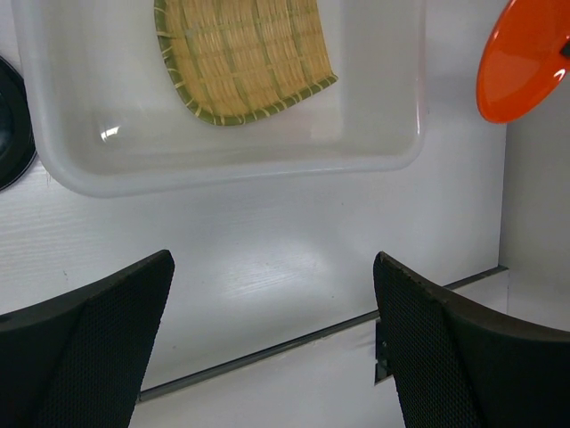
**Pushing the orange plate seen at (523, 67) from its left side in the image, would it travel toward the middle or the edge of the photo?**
the edge

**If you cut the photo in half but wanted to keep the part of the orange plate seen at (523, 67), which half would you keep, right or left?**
right

